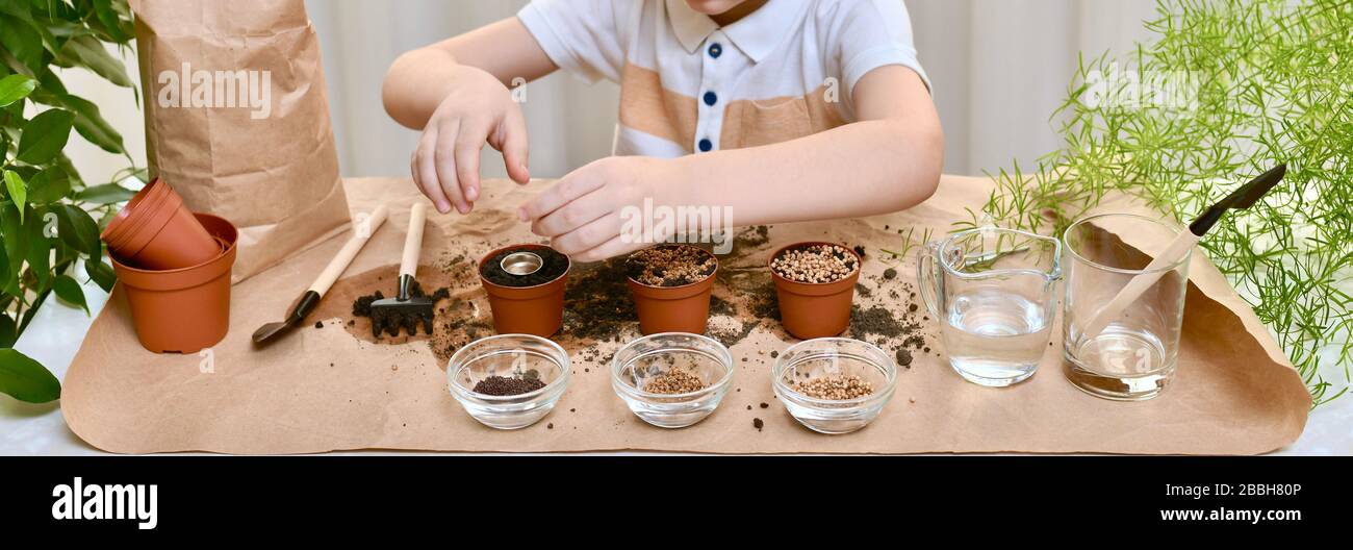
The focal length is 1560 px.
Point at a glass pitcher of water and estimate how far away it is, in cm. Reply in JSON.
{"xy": [992, 300], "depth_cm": 106.8}
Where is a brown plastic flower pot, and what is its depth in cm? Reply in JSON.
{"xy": [183, 297], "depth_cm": 109.4}
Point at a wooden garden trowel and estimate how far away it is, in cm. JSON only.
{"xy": [1182, 246], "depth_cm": 99.4}
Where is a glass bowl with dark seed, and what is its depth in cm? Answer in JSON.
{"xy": [509, 379], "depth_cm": 102.6}
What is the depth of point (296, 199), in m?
1.236
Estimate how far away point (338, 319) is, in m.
1.139
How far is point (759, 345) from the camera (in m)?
1.091
